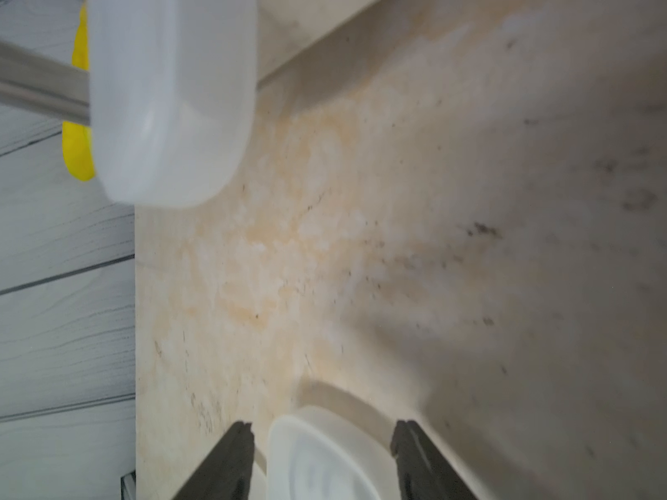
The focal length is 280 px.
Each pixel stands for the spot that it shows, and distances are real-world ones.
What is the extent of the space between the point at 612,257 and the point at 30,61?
22.2 centimetres

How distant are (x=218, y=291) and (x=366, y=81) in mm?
171

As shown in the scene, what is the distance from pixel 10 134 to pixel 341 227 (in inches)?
20.68

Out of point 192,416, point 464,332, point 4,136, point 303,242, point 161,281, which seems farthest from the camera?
point 4,136

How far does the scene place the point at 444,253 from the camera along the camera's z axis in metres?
0.095

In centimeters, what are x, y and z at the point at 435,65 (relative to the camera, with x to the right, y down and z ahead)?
(3.4, -5.7, 9.8)

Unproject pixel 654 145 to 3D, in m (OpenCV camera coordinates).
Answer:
(0.069, -0.021, 0.064)

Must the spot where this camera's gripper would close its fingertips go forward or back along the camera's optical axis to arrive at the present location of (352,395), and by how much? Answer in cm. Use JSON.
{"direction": "forward", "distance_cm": 2.9}

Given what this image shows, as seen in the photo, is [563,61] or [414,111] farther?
[414,111]

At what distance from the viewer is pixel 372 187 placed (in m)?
0.115

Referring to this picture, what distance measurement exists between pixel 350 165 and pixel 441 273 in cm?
5.8

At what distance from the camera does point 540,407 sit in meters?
0.076

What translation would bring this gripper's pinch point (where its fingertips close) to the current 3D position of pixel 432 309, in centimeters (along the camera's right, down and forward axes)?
(3.7, -3.6, 0.5)

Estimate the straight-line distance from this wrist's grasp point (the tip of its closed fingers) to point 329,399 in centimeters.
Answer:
4.1

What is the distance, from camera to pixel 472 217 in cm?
8.9

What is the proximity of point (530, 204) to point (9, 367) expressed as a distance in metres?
0.650

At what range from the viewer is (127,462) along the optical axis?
0.463m

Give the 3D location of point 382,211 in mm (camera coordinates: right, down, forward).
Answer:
(19, -14, 112)

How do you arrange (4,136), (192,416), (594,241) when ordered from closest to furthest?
(594,241)
(192,416)
(4,136)

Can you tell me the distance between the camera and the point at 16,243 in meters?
0.386

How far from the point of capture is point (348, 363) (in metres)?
0.123

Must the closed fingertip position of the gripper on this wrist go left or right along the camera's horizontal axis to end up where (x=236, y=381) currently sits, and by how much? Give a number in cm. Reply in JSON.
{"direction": "left", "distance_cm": 6.7}

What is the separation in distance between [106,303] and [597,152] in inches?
22.61

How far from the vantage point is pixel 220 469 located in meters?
0.066

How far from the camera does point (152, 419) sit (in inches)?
14.31

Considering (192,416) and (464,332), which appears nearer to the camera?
(464,332)

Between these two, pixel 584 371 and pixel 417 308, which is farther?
pixel 417 308
